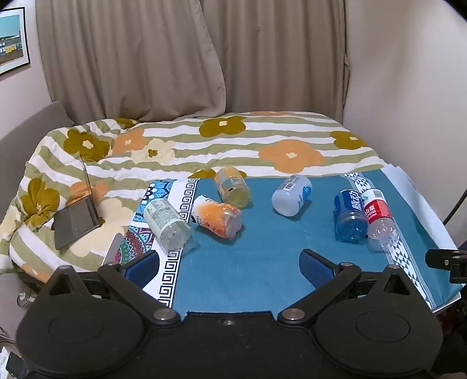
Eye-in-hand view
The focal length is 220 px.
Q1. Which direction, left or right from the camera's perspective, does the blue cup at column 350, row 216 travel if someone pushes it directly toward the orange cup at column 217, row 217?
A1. left

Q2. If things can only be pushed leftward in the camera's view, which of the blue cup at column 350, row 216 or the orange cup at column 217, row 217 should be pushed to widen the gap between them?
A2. the orange cup

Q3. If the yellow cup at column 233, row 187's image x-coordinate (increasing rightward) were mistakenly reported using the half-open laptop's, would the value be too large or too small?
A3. too small

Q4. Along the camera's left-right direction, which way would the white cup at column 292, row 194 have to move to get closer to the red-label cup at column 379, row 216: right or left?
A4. right

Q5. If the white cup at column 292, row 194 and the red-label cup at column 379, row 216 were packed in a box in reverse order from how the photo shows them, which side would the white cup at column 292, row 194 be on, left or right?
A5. right

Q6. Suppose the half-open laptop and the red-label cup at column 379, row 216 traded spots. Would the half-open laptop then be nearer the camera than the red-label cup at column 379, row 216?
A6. yes

